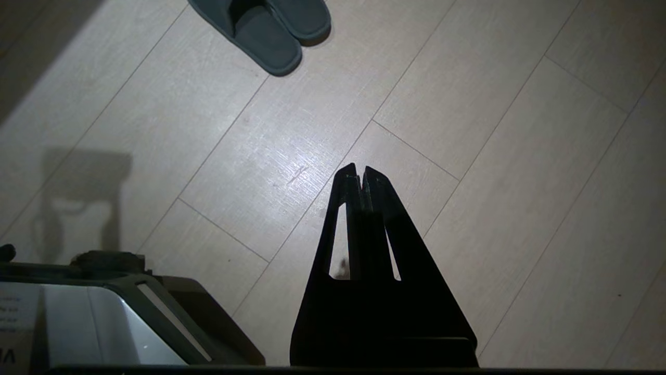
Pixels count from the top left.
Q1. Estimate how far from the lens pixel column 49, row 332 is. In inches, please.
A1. 12.8 in

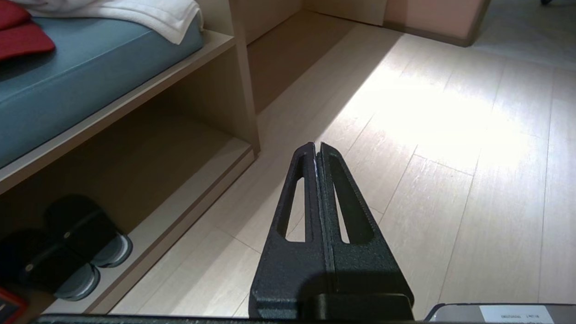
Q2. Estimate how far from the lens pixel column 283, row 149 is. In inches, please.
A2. 41.9 in

